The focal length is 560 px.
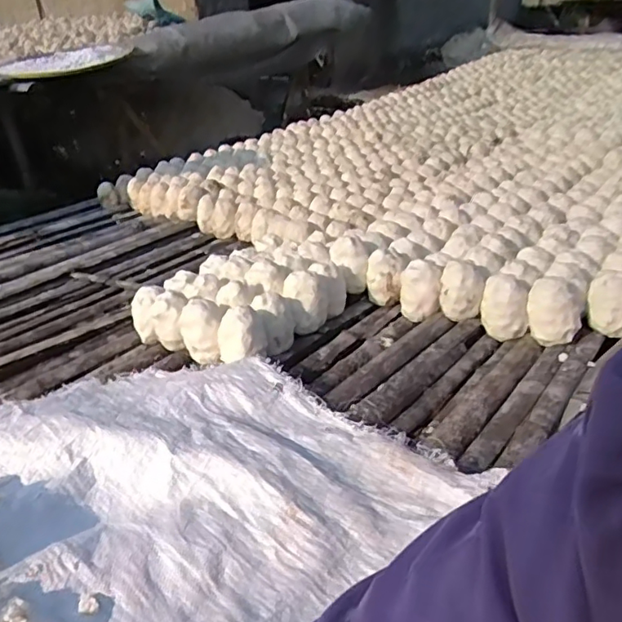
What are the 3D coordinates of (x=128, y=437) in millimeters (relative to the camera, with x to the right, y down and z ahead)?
(-237, 165, 734)

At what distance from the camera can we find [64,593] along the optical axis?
0.58 metres

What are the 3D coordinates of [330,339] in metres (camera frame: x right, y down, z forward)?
(0.035, 0.049, 0.990)

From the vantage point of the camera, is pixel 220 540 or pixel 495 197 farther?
pixel 495 197

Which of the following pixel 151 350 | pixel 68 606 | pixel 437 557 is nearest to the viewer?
pixel 437 557

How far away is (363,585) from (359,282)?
2.629 feet

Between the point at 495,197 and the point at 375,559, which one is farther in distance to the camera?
the point at 495,197

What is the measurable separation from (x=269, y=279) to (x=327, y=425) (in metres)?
0.33

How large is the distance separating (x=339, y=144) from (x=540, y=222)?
2.834 ft

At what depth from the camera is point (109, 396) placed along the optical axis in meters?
0.85

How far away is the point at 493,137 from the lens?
6.020ft

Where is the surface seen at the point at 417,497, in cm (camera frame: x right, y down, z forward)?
(12.6, 22.0, 66.7)

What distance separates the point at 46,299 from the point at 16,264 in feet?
0.47

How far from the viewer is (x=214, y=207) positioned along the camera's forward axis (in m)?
1.50

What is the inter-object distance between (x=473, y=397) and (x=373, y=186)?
0.79 m

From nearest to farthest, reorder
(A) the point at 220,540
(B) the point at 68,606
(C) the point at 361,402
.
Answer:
(B) the point at 68,606, (A) the point at 220,540, (C) the point at 361,402

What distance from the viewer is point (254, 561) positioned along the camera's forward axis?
0.62 metres

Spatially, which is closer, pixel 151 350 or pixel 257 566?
pixel 257 566

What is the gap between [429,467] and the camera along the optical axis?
2.261 feet

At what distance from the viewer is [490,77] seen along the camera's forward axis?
2588 millimetres

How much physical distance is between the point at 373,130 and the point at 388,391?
1.38 metres

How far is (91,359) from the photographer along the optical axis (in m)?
1.03

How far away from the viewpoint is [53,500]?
69.0 cm
